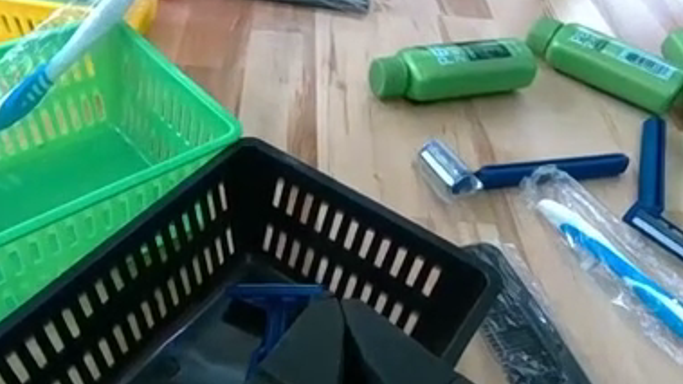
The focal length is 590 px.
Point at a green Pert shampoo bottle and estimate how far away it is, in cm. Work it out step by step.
Position in the image: (437, 73)
Edges: (369, 80), (536, 60)
Size in the image = √((536 − 369)² + (80 − 60)²) = 168 px
Physical size ≈ 10.3 cm
Depth = focal length × physical size ÷ size in the image = 590 × 10.3 ÷ 168 = 36.2 cm
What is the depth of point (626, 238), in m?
0.286
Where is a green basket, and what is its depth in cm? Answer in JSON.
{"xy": [125, 128], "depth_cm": 31.0}
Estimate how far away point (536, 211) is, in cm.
29.8
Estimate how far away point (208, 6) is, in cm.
42.2
